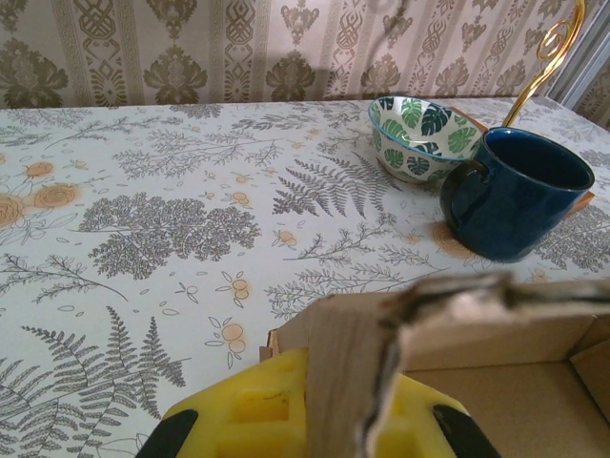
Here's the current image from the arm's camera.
estimated depth of pixel (127, 168) = 326 millimetres
distance from pixel (56, 305) to pixel (507, 26) = 677 millimetres
pixel (234, 236) distance from lens = 290 millimetres
line length pixel (234, 236) to pixel (120, 93) = 244 millimetres
